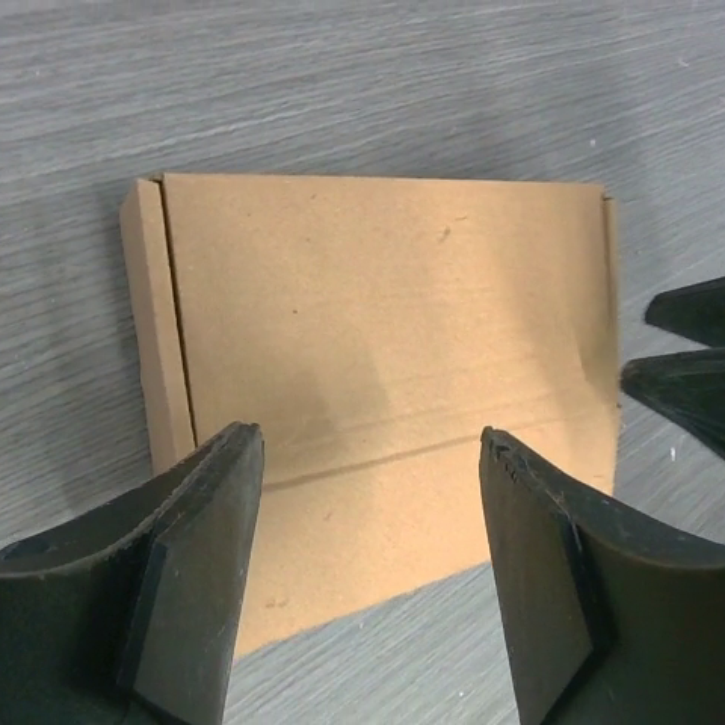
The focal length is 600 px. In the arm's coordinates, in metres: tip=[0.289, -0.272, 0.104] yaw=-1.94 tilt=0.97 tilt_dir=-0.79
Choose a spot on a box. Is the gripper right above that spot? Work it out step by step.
Box: pixel (370, 317)
Going straight down, the gripper lands at: (312, 424)
Gap right in the picture ≈ 0.020 m
Gap up in the picture ≈ 0.032 m
Picture right, in the arm's axes = (cos(yaw), sin(yaw)) = (cos(-1.94), sin(-1.94)) = (-0.361, -0.933)
Picture up, in the arm's axes = (-sin(yaw), cos(yaw)) = (0.933, -0.361)
Move = gap right × picture right + gap up × picture up = 0.020 × (-0.361, -0.933) + 0.032 × (0.933, -0.361) = (0.023, -0.030) m
Target = tip + move = (0.289, -0.272) + (0.023, -0.030) = (0.312, -0.302) m
Length of the move = √(0.023² + (-0.030)²) = 0.038 m
Lined up (within 0.02 m)? 0.038 ≥ 0.02, so no
